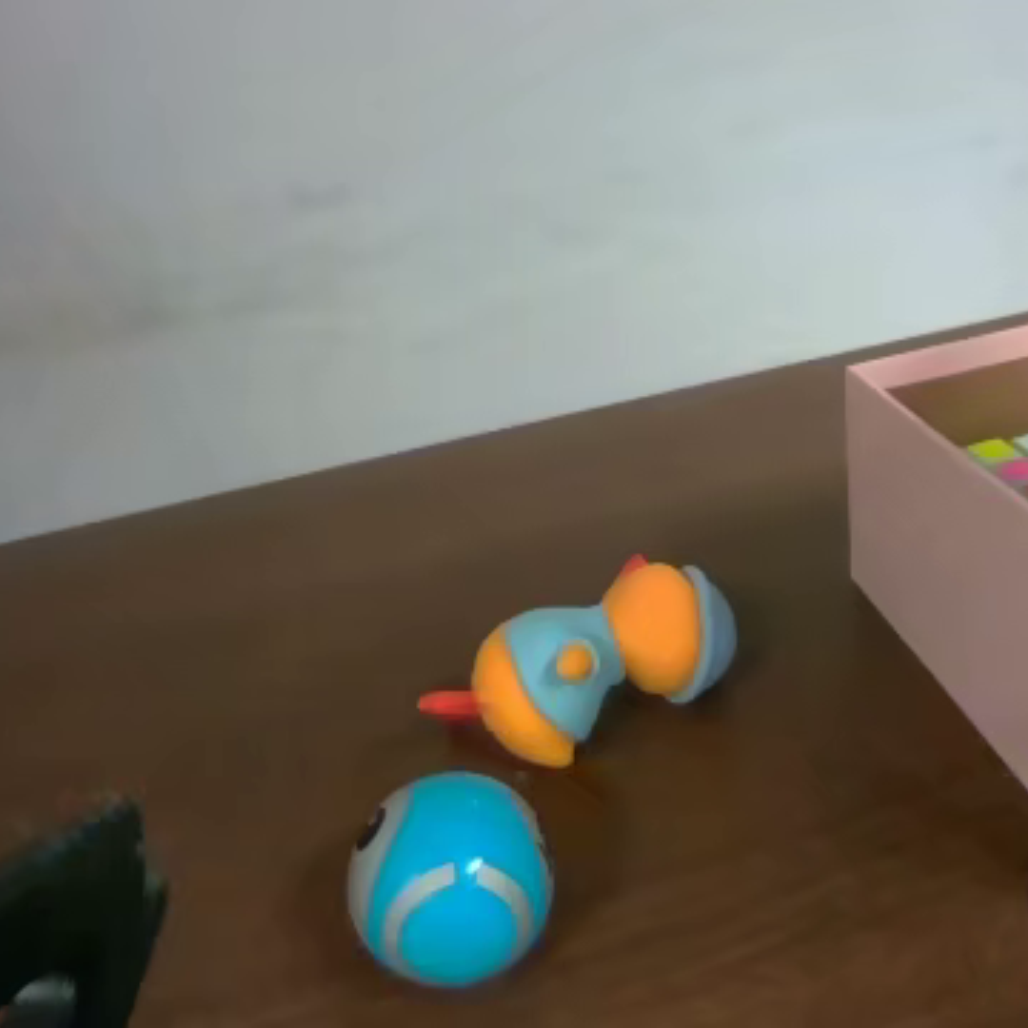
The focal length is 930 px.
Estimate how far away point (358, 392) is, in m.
0.601
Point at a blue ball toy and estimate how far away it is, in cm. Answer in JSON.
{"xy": [446, 866], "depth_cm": 24.9}
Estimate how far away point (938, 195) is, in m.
0.614
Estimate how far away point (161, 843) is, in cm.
34.9
